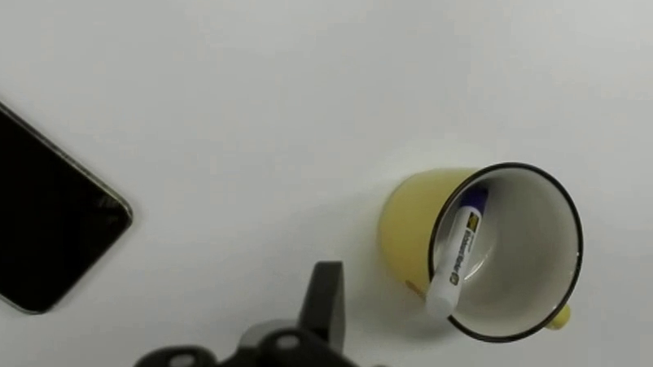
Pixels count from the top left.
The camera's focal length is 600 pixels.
distance from camera to the yellow cup located at <413, 223>? I need it in mm. Format: JSON
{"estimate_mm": 318}

How far is the white marker located at <457, 255> from me, looking through this camera? I need it in mm. Format: JSON
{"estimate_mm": 291}

how far away is point <179, 54> from point <278, 160>
I need it in mm. Format: JSON
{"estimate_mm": 77}

How far apart are point <52, 121> and the white marker located at <457, 255> in real space, point to point? I need it in mm. Format: JSON
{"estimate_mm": 215}

